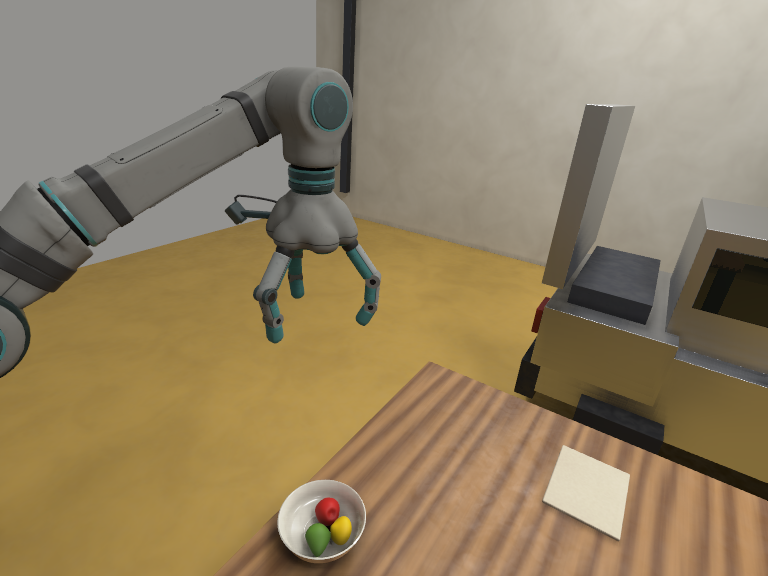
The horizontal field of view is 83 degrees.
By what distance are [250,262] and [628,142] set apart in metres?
3.439

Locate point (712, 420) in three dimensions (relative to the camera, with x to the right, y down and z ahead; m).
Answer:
(1.251, 0.505, 1.645)

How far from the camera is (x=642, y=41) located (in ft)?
11.041

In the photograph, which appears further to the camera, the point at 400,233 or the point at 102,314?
the point at 400,233

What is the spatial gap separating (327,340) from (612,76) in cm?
313.9

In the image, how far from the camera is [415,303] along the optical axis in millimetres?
3439

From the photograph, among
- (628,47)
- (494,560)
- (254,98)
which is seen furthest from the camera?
(628,47)

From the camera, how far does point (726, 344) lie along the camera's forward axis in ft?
5.328

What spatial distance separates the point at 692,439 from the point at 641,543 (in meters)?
1.197

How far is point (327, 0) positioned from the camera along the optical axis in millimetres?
4702

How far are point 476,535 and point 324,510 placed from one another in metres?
0.278

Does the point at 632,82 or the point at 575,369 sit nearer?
the point at 575,369

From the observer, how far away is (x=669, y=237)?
12.125 ft

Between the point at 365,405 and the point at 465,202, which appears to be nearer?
the point at 365,405

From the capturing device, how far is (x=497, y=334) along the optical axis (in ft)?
10.138

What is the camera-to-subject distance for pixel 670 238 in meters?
3.694

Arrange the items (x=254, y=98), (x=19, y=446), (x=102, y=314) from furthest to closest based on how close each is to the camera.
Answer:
(x=102, y=314), (x=19, y=446), (x=254, y=98)

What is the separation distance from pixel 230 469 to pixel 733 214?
2378 mm

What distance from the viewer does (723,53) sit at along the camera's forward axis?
313.9cm

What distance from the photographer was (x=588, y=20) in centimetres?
350.7

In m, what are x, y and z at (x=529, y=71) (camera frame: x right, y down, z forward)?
(1.301, -1.935, 3.861)

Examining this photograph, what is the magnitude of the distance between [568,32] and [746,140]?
1.604 meters

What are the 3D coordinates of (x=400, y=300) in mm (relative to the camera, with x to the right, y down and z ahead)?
(133, 100, 3469)
